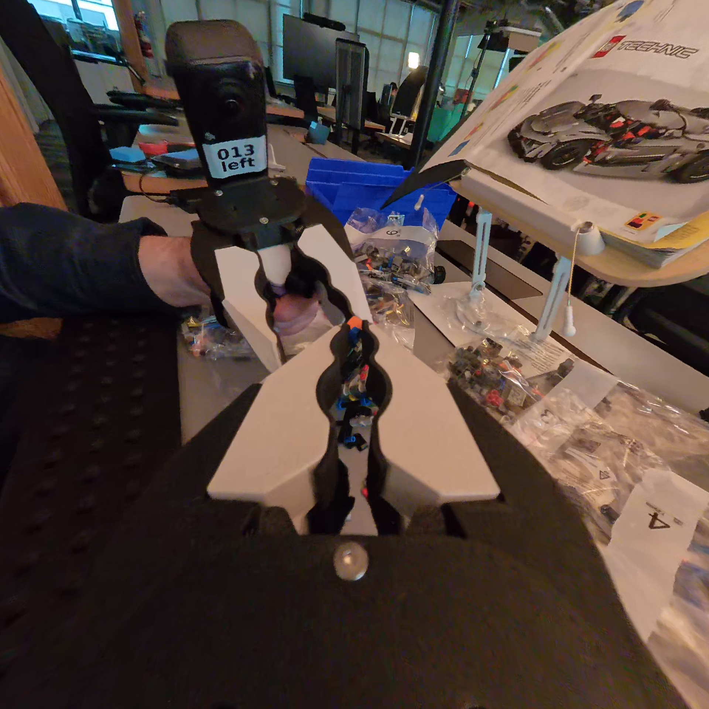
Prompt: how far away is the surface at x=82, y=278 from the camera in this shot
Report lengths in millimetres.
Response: approx. 282 mm

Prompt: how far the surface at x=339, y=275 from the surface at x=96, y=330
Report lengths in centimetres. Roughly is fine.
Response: approx. 27 cm

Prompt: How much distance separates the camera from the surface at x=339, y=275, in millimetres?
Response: approx. 190 mm

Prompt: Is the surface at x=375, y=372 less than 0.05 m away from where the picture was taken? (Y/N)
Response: N

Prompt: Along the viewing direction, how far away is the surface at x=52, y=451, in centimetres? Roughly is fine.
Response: approx. 21 cm

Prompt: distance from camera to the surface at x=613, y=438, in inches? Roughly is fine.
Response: approx. 11 in

